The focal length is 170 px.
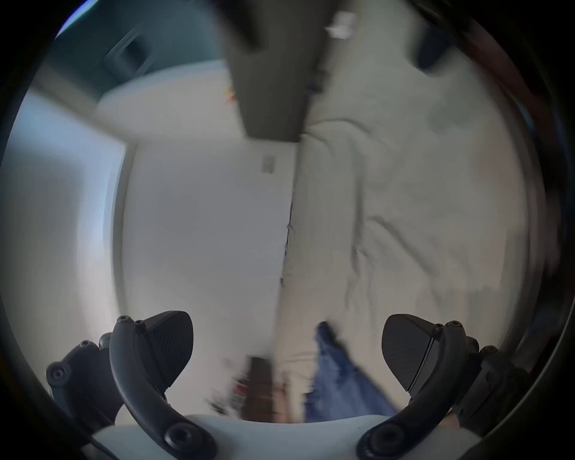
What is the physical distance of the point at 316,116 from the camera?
80.8 centimetres

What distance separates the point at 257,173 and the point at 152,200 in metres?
1.112

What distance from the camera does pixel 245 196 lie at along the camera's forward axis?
1471 millimetres

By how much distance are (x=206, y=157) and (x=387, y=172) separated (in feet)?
5.235

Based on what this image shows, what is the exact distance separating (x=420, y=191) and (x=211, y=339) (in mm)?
2035

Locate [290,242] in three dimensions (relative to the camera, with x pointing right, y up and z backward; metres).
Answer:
(0.020, -0.085, -1.263)

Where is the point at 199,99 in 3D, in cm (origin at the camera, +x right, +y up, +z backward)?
(-63.9, 95.0, -88.4)

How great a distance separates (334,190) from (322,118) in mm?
437

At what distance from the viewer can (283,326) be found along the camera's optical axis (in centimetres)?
101.1

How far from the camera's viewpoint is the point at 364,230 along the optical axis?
33.6 centimetres

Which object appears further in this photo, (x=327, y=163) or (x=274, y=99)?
(x=274, y=99)

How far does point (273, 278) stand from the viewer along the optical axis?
152.9cm

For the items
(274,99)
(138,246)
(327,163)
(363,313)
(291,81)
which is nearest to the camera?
(363,313)

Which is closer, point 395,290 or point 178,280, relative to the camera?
point 395,290

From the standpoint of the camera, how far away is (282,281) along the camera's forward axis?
1350 mm

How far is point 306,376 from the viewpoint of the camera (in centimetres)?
44.6

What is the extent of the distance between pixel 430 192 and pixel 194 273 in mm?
1722

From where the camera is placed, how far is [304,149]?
43.58 inches

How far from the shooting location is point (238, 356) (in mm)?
1520

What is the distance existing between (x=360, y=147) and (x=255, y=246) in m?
1.276

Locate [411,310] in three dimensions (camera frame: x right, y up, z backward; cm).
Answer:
(16.9, -10.8, -17.6)

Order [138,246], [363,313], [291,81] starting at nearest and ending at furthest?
[363,313] → [291,81] → [138,246]
